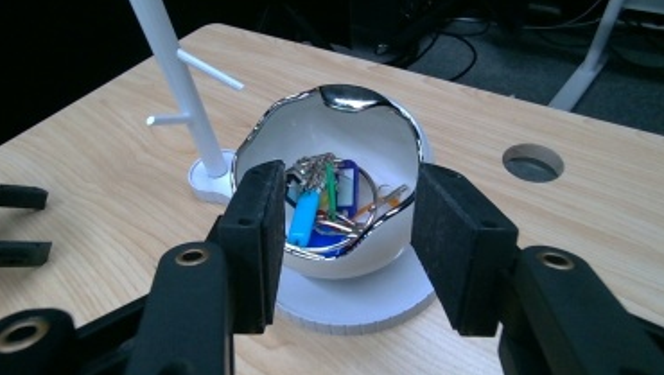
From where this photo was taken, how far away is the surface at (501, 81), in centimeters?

147.5 centimeters

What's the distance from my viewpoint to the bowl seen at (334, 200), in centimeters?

28.9 centimeters

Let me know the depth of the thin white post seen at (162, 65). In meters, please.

0.286 meters

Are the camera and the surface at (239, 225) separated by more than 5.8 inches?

No

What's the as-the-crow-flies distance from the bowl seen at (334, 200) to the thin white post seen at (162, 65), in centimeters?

16.4 centimeters

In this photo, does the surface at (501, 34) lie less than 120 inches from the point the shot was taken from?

Yes

